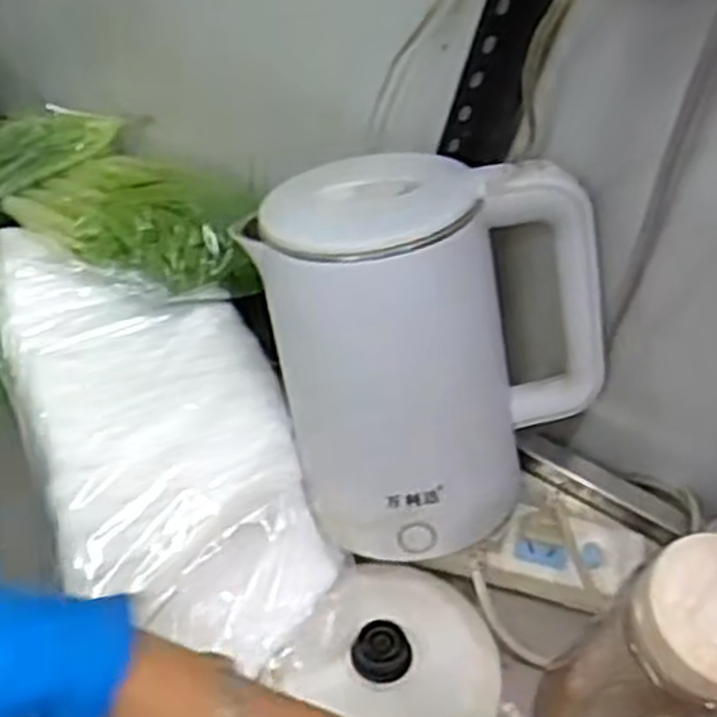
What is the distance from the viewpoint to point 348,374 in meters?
0.559

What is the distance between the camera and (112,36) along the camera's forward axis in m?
0.739

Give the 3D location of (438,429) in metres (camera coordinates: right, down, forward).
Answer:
(0.048, 0.042, 0.573)

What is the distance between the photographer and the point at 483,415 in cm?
60.1

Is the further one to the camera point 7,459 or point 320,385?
point 7,459

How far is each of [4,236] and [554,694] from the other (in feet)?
1.617

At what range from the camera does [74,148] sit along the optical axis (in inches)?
28.88

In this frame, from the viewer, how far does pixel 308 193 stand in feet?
1.837

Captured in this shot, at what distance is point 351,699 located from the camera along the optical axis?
0.567m

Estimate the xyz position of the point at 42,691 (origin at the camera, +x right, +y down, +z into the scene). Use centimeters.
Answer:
(-9.9, 10.4, 30.1)

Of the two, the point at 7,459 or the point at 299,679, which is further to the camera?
the point at 7,459

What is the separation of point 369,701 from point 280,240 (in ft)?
0.904

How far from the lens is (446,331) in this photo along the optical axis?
55.5 cm

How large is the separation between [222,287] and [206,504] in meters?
0.164

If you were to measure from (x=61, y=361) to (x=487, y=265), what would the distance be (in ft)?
1.001

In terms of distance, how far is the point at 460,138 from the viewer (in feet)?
1.927

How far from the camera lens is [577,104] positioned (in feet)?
1.797

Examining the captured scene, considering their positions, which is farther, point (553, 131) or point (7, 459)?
point (7, 459)

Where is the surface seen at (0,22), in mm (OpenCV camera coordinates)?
(-307, -288, 794)

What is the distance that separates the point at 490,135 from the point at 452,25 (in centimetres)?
7.1

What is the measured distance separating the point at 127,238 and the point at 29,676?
0.400 meters
